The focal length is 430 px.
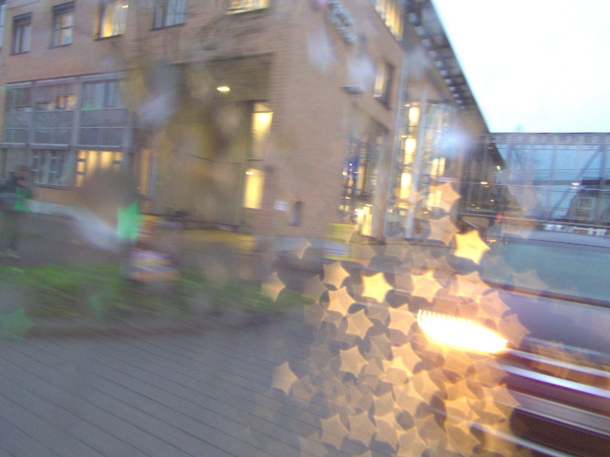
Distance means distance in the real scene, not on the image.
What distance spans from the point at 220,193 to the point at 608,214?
52.0 ft

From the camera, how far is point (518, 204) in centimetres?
4201

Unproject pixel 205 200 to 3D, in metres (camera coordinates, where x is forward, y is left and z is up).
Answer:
(21.31, 4.97, 1.36)

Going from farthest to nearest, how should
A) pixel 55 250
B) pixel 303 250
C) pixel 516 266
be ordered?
pixel 303 250 → pixel 55 250 → pixel 516 266

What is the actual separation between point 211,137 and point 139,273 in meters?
16.7

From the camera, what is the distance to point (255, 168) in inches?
855

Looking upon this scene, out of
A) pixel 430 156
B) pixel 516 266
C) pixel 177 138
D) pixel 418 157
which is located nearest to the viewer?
pixel 516 266

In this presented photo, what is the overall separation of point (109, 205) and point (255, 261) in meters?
9.79

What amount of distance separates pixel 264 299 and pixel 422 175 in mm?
34397

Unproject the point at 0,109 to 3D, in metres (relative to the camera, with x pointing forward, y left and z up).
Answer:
(22.99, 16.86, 6.37)

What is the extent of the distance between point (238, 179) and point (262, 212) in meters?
7.20

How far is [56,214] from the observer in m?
20.1

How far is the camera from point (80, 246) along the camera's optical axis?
1082 centimetres

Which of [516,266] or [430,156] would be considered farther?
[430,156]

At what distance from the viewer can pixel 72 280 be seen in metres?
6.51

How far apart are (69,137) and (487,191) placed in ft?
123

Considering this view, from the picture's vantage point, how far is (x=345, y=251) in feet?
34.2

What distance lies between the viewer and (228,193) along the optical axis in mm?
21344

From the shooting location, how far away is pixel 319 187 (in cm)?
1706

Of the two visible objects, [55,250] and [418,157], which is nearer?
[55,250]

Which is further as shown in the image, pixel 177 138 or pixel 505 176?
pixel 505 176

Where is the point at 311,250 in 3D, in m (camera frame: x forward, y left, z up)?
(16.78, -0.25, -0.84)

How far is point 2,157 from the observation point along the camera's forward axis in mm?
22891
